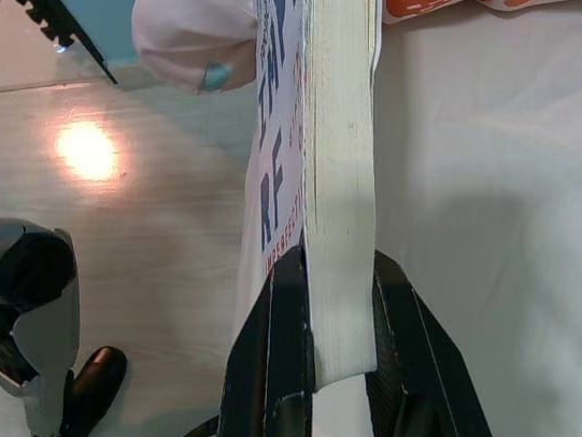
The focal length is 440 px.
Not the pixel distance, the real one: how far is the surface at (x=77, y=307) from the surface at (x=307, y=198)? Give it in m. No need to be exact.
0.61 m

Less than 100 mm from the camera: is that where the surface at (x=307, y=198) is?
Yes

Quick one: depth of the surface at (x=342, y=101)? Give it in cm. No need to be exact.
9 cm

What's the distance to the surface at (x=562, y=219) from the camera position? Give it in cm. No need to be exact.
20 cm

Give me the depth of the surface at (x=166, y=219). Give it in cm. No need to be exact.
84 cm

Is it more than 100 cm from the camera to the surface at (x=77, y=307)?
No

